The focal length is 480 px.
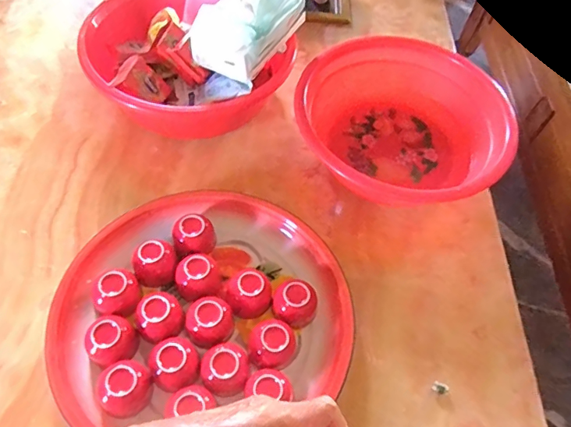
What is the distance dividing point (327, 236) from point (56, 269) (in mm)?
350

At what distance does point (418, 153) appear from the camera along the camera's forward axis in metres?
0.736

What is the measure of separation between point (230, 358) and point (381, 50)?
1.691 feet

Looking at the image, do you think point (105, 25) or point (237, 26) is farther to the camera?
point (105, 25)

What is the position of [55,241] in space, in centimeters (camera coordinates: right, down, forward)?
(-29.9, 3.6, 61.9)

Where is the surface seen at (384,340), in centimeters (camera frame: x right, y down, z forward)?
(12.0, 15.4, 57.6)

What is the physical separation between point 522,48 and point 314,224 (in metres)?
1.125

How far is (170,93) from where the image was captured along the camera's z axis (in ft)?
2.236

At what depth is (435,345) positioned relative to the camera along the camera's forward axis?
0.580 m

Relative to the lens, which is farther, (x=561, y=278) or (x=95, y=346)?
(x=561, y=278)

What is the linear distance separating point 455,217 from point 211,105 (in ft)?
1.259

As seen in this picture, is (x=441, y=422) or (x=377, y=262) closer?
(x=441, y=422)

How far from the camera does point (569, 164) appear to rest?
1.207 m

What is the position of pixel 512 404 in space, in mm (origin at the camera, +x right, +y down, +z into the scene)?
(261, 220, 546)

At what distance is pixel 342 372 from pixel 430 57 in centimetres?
49.5

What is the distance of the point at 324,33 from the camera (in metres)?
0.883

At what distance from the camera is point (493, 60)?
157.6 cm

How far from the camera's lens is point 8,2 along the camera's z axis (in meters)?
0.868

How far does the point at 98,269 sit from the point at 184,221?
0.383 ft

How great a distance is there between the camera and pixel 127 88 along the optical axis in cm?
64.5

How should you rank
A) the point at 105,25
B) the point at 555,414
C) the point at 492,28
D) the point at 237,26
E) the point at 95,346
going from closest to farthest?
the point at 95,346 < the point at 237,26 < the point at 105,25 < the point at 555,414 < the point at 492,28

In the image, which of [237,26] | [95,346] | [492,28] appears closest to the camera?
[95,346]

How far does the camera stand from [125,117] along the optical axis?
732mm
